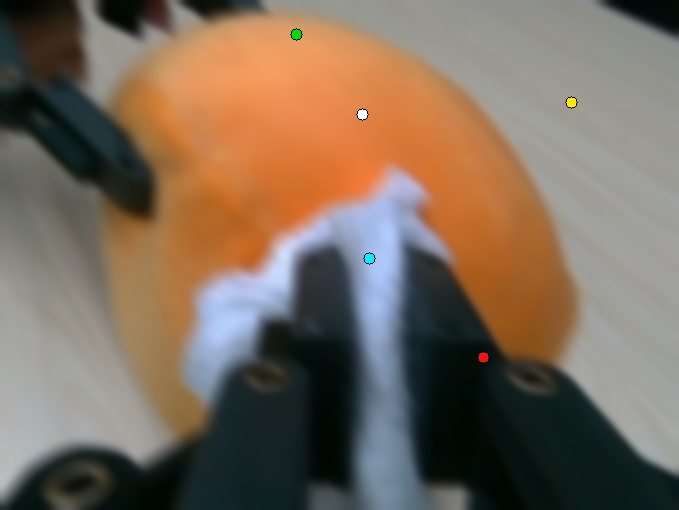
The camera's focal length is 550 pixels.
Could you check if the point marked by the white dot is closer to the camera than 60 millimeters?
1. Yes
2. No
2
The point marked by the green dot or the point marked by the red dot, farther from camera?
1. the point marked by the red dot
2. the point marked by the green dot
2
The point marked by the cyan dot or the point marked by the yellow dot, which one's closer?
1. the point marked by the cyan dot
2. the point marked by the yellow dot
1
